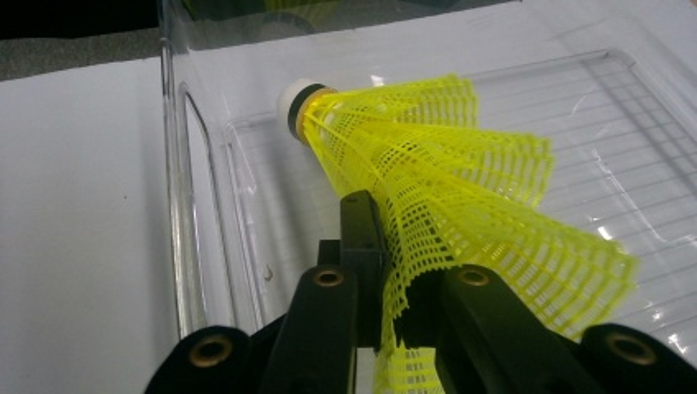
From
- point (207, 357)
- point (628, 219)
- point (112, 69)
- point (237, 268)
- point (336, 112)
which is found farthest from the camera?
point (112, 69)

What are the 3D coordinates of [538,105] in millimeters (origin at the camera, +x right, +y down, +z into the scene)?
(110, -53, 205)

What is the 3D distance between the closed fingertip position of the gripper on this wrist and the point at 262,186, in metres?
0.077

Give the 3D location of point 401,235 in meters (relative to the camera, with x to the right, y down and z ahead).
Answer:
(0.013, 0.009, 0.083)

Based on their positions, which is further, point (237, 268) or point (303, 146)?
point (303, 146)

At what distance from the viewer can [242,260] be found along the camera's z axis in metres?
0.154

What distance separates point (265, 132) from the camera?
185 millimetres

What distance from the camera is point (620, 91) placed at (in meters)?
0.214

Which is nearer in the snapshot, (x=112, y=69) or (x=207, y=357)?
(x=207, y=357)

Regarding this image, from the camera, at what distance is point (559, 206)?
0.174m

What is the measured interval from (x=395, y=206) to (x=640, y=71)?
231mm

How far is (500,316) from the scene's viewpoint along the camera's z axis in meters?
0.060

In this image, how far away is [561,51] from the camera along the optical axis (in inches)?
8.91

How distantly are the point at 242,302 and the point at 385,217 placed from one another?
86 mm

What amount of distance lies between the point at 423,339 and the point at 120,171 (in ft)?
0.536

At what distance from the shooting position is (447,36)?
0.227 m

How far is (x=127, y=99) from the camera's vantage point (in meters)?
0.191

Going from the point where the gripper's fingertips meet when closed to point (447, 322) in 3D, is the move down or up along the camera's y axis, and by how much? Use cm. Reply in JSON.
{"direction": "down", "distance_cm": 1.8}

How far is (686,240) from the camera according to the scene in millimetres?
169

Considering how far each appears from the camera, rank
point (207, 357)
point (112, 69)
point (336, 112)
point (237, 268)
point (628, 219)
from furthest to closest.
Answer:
point (112, 69) → point (628, 219) → point (237, 268) → point (336, 112) → point (207, 357)

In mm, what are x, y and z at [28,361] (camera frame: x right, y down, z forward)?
(-119, 62, 133)

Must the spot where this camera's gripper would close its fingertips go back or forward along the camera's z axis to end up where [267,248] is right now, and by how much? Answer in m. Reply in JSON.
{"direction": "forward", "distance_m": 0.044}

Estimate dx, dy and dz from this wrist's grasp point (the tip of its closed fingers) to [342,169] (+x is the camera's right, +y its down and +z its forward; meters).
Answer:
(-0.011, -0.016, 0.009)

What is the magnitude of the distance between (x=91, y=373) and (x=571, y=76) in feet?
0.933

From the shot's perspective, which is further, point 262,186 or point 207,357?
point 262,186

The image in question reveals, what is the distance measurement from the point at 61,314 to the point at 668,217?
0.276 meters
